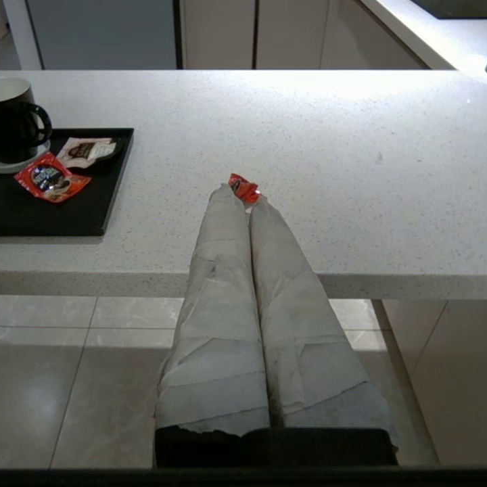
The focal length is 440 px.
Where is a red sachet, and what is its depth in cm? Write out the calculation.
Position in the image: (47, 178)
Endpoints: (28, 165), (74, 195)
Apparent span = sqrt((74 - 28)^2 + (195 - 165)^2) = 55 px
Real span ≈ 7.3 cm
Depth = focal length * real span / apparent span = 440 * 7.3 / 55 = 58.4 cm
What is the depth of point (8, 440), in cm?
118.6
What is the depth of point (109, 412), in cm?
124.8
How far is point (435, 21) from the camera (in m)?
1.236
